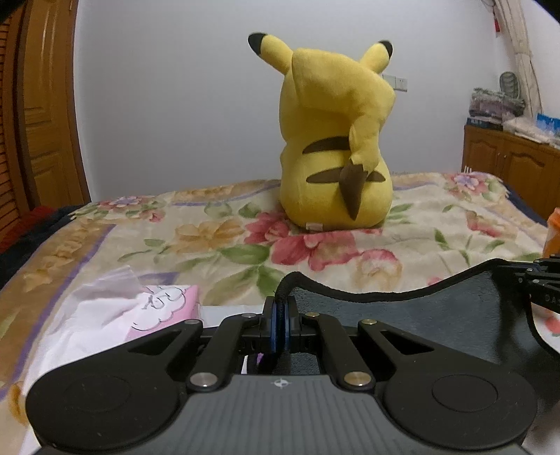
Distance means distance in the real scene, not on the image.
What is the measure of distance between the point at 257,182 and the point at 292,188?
265 millimetres

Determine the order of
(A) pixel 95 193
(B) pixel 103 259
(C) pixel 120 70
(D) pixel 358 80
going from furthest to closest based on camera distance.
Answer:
(A) pixel 95 193 > (C) pixel 120 70 > (B) pixel 103 259 > (D) pixel 358 80

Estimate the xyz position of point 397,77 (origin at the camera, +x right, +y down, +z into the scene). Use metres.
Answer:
(0.693, -1.002, 1.237)

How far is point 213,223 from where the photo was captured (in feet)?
1.825

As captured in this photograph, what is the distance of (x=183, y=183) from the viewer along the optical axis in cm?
144.5

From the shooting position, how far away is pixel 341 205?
17.69 inches

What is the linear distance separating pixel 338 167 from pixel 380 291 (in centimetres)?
22.5

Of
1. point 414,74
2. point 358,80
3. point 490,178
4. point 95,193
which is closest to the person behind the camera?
point 358,80

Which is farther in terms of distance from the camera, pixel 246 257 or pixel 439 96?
pixel 439 96

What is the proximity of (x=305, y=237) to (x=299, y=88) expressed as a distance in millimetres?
262

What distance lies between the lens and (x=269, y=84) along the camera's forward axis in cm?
123.2

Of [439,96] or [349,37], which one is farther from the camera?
[439,96]

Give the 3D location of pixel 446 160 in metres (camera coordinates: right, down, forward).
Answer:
(1.139, -0.574, 1.501)

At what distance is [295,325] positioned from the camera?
0.340 feet

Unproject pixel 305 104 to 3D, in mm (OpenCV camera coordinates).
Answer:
(39, -241, 409)

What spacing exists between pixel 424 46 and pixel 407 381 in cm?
188.3

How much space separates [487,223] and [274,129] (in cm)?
116.6

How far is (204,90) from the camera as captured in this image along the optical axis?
47.55 inches

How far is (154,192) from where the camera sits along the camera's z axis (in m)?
1.445

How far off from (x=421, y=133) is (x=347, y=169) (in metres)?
1.403

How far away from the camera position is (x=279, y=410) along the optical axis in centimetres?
4.9

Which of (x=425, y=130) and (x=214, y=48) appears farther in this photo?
(x=425, y=130)

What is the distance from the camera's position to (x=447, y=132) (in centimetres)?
140.5
